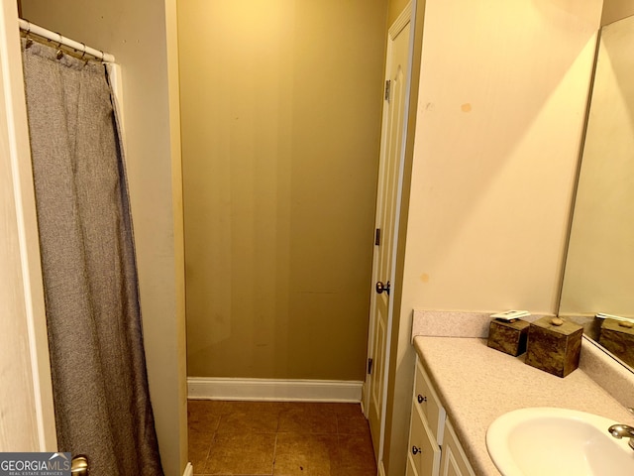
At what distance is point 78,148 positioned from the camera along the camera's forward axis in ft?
4.62

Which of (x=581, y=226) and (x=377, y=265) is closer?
(x=581, y=226)

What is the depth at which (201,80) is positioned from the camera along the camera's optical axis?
2.38 meters

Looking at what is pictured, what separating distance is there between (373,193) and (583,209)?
1195 mm

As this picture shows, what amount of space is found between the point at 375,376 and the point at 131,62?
6.13 ft

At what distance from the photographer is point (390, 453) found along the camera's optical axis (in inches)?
72.2

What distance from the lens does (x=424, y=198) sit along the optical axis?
1572 millimetres

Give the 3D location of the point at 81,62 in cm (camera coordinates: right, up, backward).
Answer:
(-76, 56, -142)

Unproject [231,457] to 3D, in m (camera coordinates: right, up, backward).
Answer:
(-0.45, -1.15, -2.30)

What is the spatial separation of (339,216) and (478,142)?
113 centimetres

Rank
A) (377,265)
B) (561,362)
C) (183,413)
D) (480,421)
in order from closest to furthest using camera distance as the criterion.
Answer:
1. (480,421)
2. (561,362)
3. (183,413)
4. (377,265)

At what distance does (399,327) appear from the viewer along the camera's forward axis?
1677 millimetres

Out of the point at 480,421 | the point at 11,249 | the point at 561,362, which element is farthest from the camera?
the point at 561,362

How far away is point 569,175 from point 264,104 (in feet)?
5.09

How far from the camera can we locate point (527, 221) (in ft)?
5.19

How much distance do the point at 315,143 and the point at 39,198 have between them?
152cm

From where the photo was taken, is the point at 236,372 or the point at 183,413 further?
the point at 236,372

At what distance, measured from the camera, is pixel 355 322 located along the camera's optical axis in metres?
2.69

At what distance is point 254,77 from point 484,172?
1.41 m

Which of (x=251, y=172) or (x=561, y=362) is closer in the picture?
(x=561, y=362)

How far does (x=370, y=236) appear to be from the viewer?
8.48 ft

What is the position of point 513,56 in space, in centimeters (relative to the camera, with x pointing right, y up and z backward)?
(66, 61, -148)

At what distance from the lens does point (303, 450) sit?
2359 millimetres
